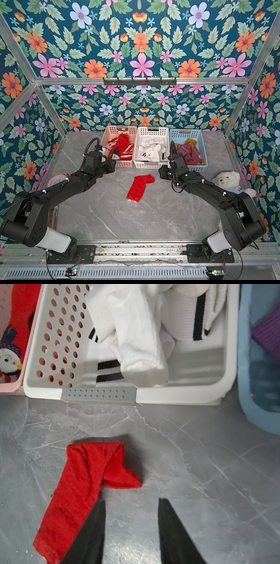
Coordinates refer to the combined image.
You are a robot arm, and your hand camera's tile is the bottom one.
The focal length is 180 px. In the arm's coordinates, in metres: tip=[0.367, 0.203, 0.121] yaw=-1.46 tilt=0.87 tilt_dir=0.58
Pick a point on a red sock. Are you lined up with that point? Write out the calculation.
Red sock: at (89, 481)
Going straight down, the gripper lands at: (177, 486)
Error right in the picture ≈ -0.101 m
Error up in the picture ≈ 0.002 m
Picture right, in the arm's axes = (cos(yaw), sin(yaw)) = (cos(-1.46), sin(-1.46)) = (0.111, -0.994)
Picture up, in the arm's axes = (-sin(yaw), cos(yaw)) = (0.994, 0.111)
Move = error right · picture right + error up · picture up = -0.101 · (0.111, -0.994) + 0.002 · (0.994, 0.111) = (-0.009, 0.101) m
Target = tip + move = (0.367, 0.203) + (-0.009, 0.101) = (0.358, 0.304) m
Distance to move = √((-0.009)² + 0.101²) = 0.101 m
Lined up (within 0.02 m)? 0.101 ≥ 0.02, so no
